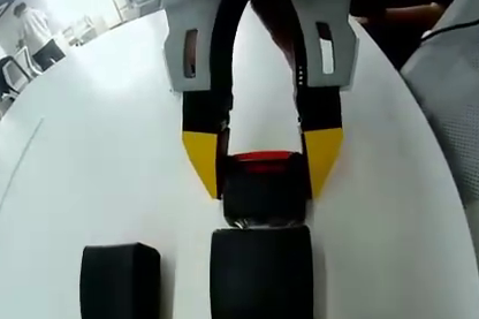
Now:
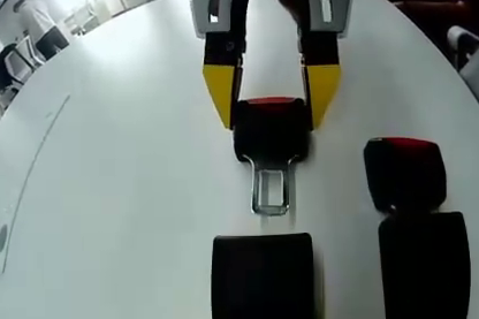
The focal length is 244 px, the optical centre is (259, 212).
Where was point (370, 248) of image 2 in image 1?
hidden
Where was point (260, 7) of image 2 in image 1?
hidden
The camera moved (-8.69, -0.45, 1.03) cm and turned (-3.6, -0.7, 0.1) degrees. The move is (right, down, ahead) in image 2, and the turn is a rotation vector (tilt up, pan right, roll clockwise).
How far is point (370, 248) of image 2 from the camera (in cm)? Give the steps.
In image 1: hidden, so can't triangulate
Depth ≈ 13.0 cm
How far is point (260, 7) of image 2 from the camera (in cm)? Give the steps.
In image 1: hidden, so can't triangulate
Depth ≈ 26.4 cm
